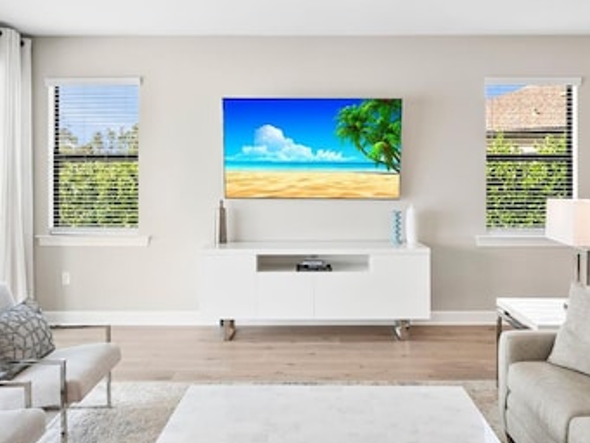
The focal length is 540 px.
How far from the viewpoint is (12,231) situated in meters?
4.56

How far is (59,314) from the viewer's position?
16.0ft

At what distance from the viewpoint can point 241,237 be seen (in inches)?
189

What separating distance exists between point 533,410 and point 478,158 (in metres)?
2.85

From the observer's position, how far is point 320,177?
466 cm

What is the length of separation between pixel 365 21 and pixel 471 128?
135 centimetres

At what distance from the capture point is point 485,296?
4776mm

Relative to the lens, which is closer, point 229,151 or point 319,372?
point 319,372

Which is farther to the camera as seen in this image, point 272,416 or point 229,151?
point 229,151

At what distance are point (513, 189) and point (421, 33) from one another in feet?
5.26

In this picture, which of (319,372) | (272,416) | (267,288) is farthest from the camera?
(267,288)

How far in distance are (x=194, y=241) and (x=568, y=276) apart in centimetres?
330

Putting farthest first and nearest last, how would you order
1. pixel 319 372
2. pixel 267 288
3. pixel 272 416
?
1. pixel 267 288
2. pixel 319 372
3. pixel 272 416

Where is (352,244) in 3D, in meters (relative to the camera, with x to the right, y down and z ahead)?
(0.49, 0.19, 4.59)

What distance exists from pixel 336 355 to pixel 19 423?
237 cm

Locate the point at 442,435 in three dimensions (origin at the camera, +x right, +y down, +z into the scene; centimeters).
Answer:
(53, 77, 199)

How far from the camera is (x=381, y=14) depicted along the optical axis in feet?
13.2

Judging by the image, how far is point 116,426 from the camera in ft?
9.54

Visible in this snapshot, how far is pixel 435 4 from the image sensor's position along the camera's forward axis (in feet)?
12.4

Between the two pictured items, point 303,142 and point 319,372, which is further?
point 303,142

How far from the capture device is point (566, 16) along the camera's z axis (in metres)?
4.03

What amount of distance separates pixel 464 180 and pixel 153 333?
9.81 feet

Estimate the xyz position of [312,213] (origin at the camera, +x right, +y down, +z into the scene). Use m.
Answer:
(0.16, -0.08, 4.75)
